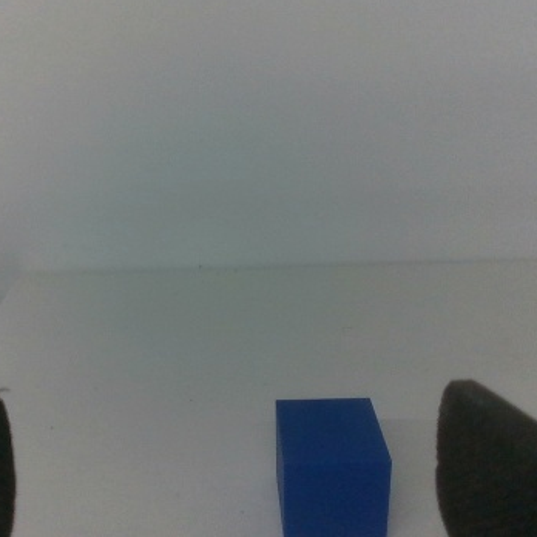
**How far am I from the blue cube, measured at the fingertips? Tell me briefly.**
Around 21.4 centimeters, I'd say.

